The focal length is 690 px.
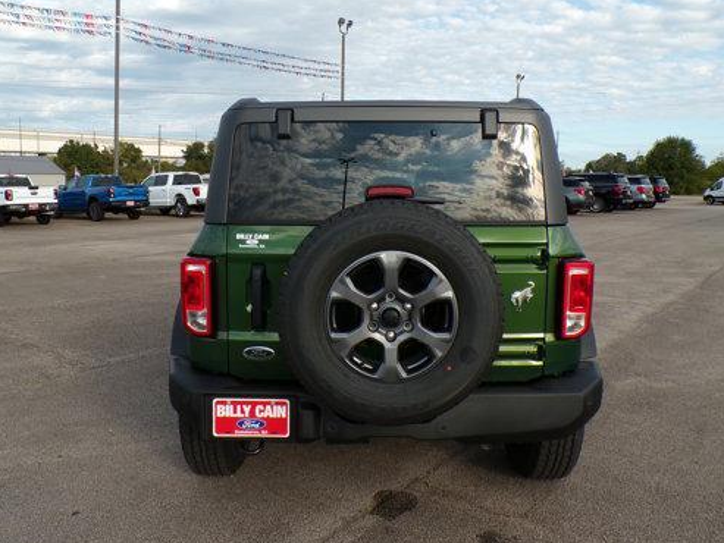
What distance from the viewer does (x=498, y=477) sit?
3.80 meters

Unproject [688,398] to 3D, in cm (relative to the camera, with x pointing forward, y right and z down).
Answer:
(526, 244, 95)

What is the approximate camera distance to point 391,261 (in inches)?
111

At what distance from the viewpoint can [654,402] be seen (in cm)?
515

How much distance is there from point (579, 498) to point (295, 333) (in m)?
1.80

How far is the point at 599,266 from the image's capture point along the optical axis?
1296 centimetres

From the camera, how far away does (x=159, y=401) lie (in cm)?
497

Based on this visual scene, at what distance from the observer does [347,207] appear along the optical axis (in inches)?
123

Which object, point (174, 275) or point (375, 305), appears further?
point (174, 275)

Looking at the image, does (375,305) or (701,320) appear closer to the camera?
(375,305)

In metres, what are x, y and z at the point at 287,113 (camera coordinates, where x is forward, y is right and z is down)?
(3.24, -0.35, -0.74)

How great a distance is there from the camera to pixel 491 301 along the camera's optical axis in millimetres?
2821

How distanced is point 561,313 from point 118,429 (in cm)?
288

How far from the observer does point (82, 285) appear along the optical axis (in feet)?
33.7

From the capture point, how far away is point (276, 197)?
10.6ft

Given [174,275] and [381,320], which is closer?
[381,320]

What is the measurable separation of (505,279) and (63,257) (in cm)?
1255

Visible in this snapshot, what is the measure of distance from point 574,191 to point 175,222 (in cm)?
1675

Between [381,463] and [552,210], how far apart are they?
5.69 feet

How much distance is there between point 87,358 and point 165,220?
21425 mm

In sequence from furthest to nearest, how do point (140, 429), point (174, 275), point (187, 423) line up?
point (174, 275) → point (140, 429) → point (187, 423)

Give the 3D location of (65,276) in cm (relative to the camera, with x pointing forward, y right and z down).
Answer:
(1116, -481, 8)

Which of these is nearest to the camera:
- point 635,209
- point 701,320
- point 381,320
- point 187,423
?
point 381,320
